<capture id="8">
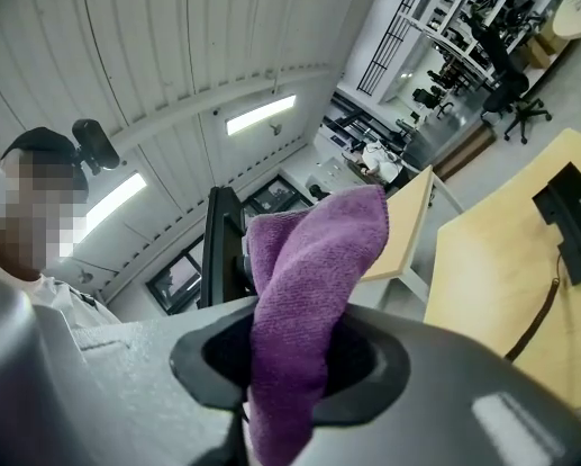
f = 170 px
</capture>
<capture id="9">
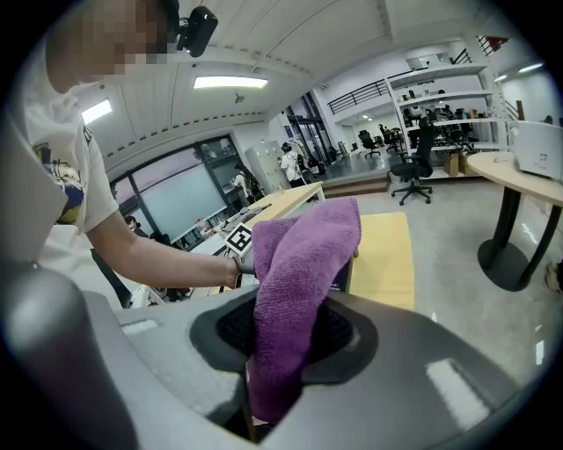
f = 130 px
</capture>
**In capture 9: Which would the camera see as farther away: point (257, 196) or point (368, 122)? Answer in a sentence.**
The more distant is point (368, 122).

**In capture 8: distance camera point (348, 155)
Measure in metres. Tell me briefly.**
Maybe 3.83 m.

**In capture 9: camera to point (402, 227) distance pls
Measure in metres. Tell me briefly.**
Maybe 0.33 m.

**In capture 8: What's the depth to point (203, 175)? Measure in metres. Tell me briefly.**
Looks like 2.24 m.

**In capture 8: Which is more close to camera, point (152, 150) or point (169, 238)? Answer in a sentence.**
Point (152, 150) is closer to the camera.

